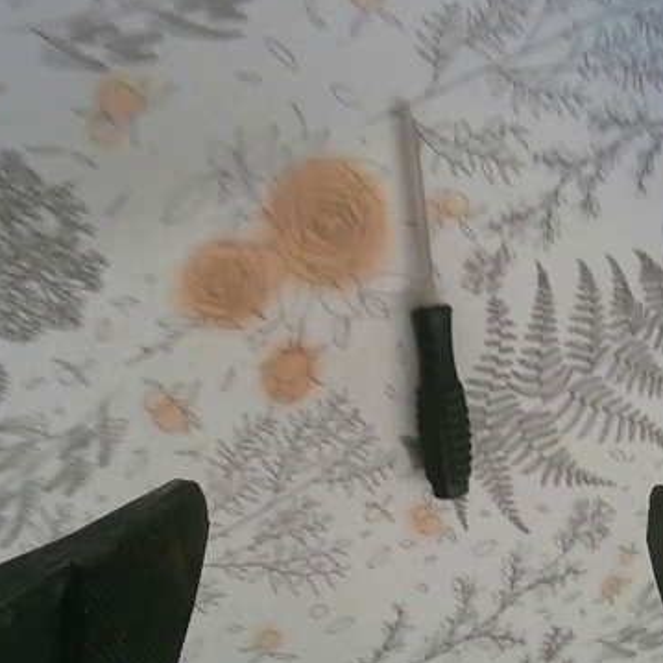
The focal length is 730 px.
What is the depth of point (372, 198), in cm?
26.1
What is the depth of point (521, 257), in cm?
28.1
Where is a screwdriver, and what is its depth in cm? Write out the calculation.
Location: (444, 416)
Edge pixels: (416, 126), (450, 498)
Size in pixels = √((450 − 416)² + (498 − 126)²) = 374 px
Physical size ≈ 13.7 cm
Distance = focal length × physical size / size in pixels = 730 × 13.7 / 374 = 26.7 cm
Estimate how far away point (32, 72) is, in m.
0.226
